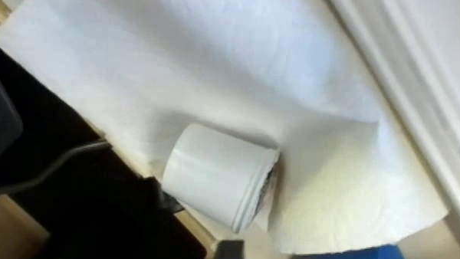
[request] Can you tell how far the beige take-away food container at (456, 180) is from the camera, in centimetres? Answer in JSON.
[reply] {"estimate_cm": 23}
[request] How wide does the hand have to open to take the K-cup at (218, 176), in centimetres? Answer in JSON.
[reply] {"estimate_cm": 4}
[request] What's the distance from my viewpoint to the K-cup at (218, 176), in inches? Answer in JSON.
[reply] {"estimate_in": 8}
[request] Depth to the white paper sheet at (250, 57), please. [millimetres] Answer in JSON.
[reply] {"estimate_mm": 193}
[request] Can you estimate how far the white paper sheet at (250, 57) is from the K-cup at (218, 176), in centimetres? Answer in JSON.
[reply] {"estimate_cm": 5}
